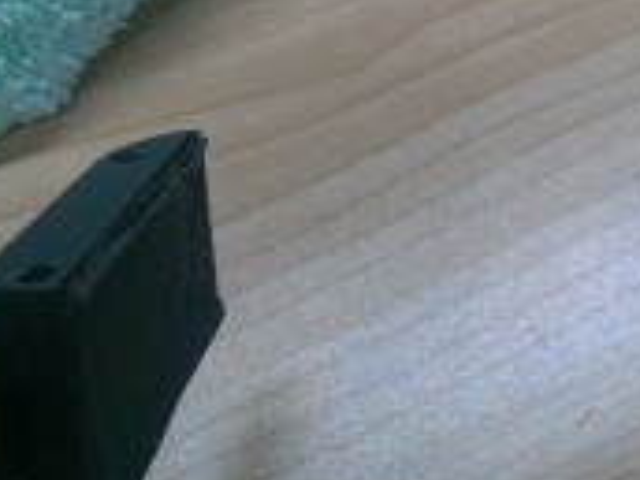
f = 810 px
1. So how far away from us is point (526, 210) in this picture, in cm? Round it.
14 cm
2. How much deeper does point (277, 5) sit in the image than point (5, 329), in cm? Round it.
10 cm
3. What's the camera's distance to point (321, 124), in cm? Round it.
16 cm
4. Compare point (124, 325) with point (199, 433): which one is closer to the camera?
point (124, 325)
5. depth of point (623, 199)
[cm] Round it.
14 cm
